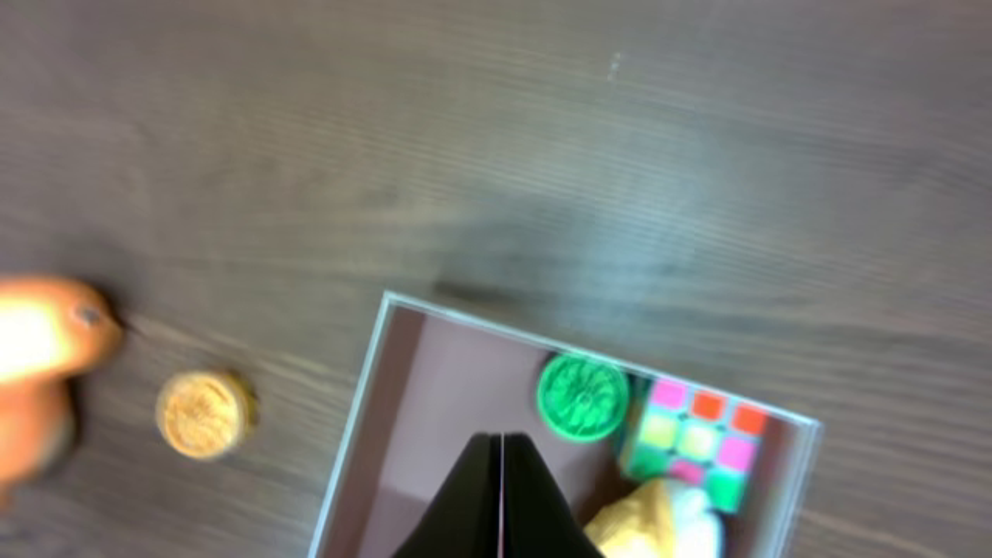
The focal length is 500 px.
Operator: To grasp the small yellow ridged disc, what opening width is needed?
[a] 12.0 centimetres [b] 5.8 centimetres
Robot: b
